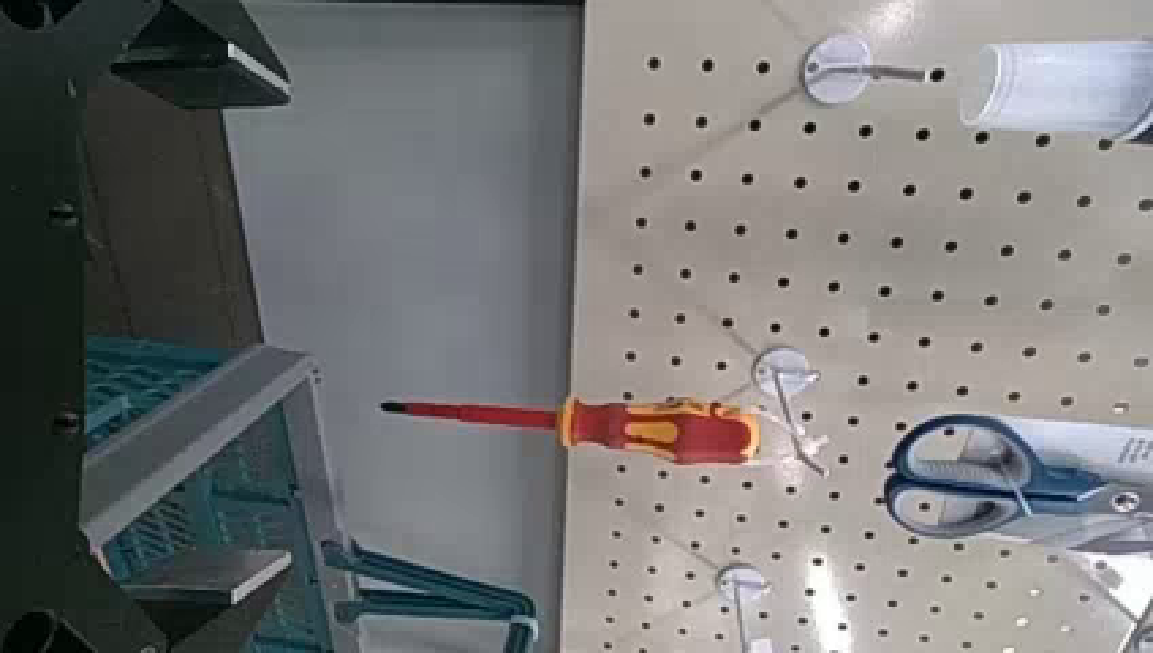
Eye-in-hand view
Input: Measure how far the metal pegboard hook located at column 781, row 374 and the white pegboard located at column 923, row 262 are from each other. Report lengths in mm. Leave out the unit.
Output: 101
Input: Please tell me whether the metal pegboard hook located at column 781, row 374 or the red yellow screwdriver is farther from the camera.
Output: metal pegboard hook
